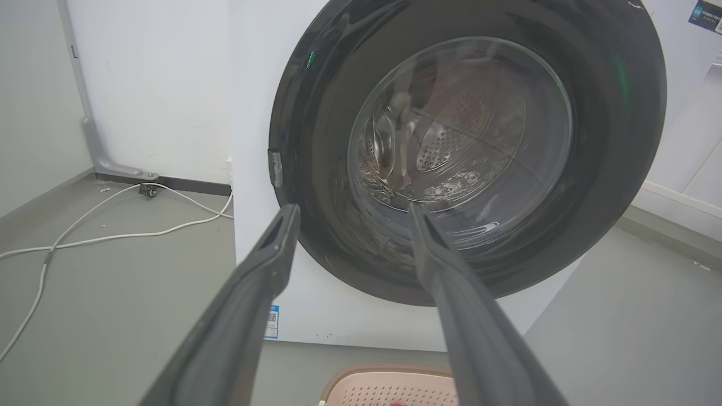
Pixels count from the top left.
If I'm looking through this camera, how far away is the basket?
roughly 46.5 cm
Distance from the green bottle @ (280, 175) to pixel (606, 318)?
no green bottle in view
